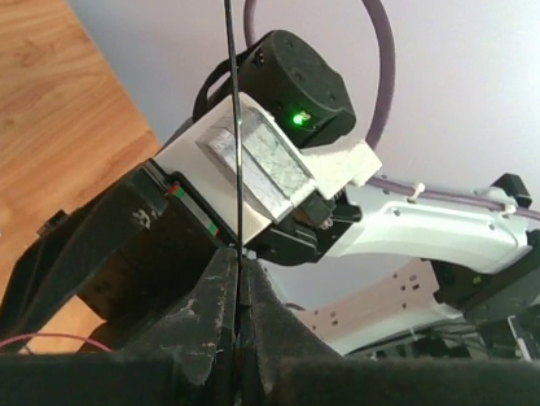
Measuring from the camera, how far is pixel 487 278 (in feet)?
1.554

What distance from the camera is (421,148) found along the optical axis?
0.834m

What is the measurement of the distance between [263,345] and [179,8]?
2.571 ft

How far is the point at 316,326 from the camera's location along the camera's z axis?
58.6cm

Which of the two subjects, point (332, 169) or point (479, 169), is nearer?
point (332, 169)

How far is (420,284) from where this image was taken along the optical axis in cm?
52.6

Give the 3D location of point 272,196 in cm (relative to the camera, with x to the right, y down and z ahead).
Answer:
(0.1, -0.2, 19.3)

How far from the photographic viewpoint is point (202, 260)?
0.233 m

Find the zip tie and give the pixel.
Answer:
(235, 92)

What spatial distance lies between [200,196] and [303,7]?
60.5 centimetres

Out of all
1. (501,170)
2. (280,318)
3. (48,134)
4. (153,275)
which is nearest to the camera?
(280,318)

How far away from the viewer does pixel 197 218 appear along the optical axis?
0.225 meters

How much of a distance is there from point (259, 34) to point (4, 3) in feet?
1.180

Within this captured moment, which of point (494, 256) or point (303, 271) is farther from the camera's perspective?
point (303, 271)

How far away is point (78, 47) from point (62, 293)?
593 mm

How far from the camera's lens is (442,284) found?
1.659ft

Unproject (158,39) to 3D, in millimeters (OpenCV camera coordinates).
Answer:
(-180, -263, 804)

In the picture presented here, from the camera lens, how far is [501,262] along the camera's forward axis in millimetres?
455
